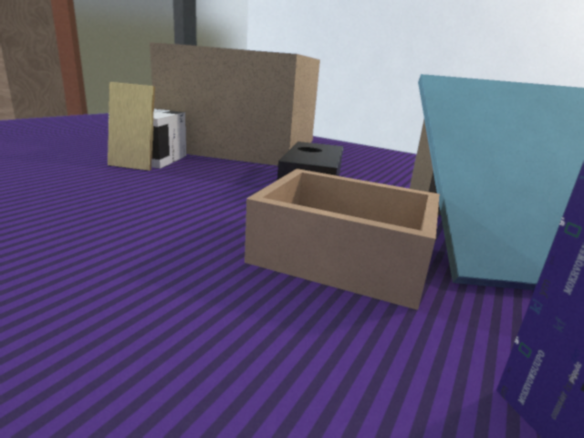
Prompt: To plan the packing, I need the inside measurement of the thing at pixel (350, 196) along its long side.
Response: ~9.4 centimeters

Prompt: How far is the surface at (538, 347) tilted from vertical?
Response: ~0°

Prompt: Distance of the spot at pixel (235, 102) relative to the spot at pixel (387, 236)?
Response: ~32.6 centimeters

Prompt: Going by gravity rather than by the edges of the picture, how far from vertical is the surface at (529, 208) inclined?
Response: ~57°

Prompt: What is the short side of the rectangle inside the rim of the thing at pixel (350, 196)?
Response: ~7.1 centimeters

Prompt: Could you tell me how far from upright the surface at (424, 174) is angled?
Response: ~0°

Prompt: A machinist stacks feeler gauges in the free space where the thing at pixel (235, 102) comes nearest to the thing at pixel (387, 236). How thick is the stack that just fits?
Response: ~17.5 centimeters

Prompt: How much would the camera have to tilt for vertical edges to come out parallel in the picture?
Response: ~22°

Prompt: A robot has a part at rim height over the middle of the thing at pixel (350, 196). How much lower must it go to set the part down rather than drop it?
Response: ~3.7 centimeters

